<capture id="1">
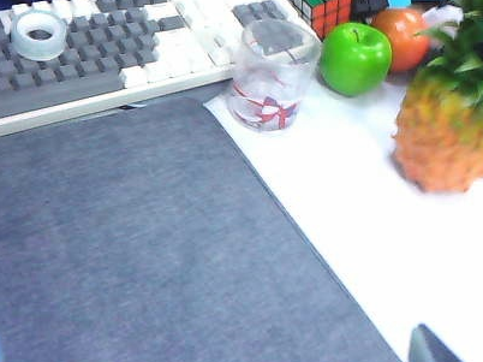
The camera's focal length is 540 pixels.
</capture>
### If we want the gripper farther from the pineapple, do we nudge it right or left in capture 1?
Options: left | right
left

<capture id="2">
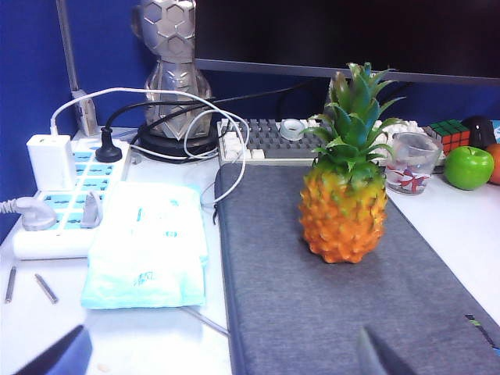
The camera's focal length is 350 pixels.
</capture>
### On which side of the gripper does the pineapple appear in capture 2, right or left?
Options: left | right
right

